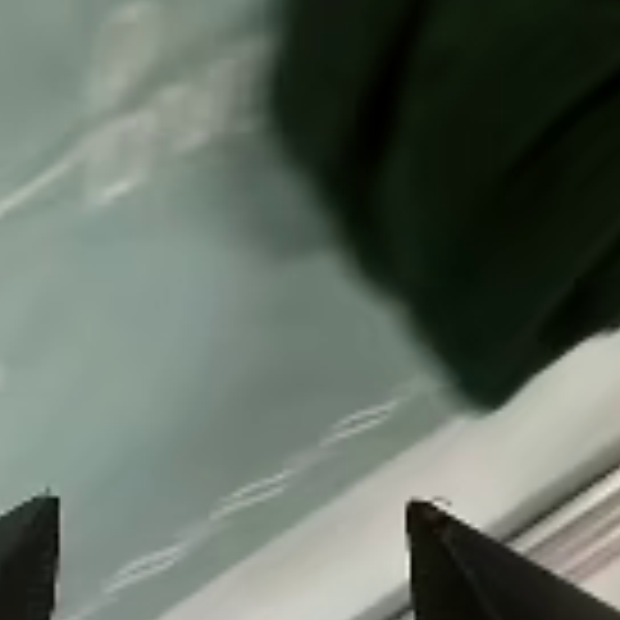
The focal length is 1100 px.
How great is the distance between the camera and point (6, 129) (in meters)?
0.244

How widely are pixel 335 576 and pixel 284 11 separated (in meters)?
0.171

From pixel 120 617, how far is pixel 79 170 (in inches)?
5.27

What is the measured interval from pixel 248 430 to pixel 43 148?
0.319 feet

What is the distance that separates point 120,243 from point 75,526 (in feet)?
0.267

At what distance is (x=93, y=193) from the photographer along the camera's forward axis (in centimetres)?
25.7

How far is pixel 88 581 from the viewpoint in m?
0.301

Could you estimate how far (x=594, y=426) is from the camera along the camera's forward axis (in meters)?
0.350

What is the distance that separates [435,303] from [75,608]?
0.435 feet

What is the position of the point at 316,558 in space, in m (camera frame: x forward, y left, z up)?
(0.329, -0.002, -0.075)

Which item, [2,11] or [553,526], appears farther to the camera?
[553,526]

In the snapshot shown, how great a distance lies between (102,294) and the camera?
268 mm

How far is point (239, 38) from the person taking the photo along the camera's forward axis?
0.256 metres

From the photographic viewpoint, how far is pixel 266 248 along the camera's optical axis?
0.280m

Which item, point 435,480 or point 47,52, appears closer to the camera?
point 47,52

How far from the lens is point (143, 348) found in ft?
0.912

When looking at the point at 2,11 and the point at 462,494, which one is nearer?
the point at 2,11

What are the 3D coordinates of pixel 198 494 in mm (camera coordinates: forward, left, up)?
(303, 31, -52)

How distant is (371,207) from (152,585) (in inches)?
4.92

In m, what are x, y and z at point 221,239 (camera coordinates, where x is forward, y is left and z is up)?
(0.275, 0.022, 0.018)

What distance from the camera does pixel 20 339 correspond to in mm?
264
